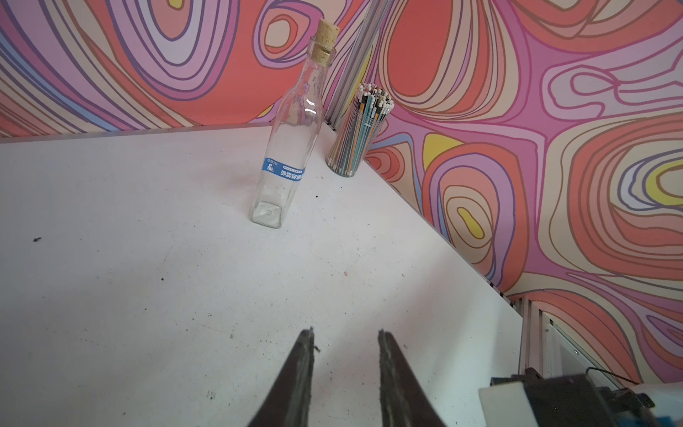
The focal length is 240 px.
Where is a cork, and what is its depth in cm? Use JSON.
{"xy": [328, 30], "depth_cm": 23.6}
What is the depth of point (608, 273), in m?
0.494
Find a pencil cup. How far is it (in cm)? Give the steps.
Position in the image: (354, 135)
Endpoints: (337, 173), (368, 108)
Apparent span = sqrt((368 - 337)^2 + (173 - 108)^2) = 72 px
Real span ≈ 15.7 cm
Depth = focal length * real span / apparent span = 240 * 15.7 / 72 = 52.3 cm
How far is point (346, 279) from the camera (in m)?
0.394
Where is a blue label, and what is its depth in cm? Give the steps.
Position in the image: (274, 166)
Endpoints: (263, 163), (301, 176)
Apparent span = sqrt((301 - 263)^2 + (176 - 163)^2) = 40 px
Real span ≈ 5.2 cm
Depth = focal length * real span / apparent span = 240 * 5.2 / 40 = 31.2 cm
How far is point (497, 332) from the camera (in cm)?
47.0
